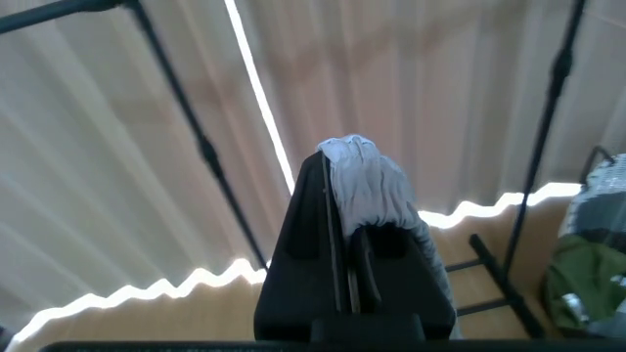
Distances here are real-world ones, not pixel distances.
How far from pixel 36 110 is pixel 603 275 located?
1395 millimetres

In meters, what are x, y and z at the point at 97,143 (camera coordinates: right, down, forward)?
(-0.644, -0.096, 0.960)

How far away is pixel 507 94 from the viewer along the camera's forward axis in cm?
103.2

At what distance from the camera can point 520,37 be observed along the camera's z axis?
36.02 inches

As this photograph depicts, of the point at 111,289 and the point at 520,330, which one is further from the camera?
the point at 111,289

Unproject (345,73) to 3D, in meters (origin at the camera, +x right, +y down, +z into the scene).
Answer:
(0.099, -0.289, 0.911)

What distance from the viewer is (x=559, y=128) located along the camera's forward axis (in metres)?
1.145

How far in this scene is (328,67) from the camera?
882 mm

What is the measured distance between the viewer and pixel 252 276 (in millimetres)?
1378

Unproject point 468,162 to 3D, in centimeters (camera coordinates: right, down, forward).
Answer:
(58.6, -4.7, 119.4)

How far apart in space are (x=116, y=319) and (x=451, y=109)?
1.579 m

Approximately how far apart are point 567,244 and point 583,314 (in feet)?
0.467

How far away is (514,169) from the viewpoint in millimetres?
1248

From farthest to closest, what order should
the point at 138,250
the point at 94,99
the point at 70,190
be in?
the point at 138,250, the point at 70,190, the point at 94,99

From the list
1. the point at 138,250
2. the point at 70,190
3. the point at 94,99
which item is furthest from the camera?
the point at 138,250

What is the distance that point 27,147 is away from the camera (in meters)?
0.930

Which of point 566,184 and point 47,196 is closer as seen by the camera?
point 47,196

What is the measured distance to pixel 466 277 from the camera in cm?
116.8

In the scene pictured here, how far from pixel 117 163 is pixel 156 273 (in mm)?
566

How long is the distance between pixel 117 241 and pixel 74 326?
55.4cm

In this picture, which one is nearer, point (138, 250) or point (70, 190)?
point (70, 190)

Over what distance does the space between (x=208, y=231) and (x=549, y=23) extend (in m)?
1.295

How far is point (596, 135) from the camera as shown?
3.908 feet
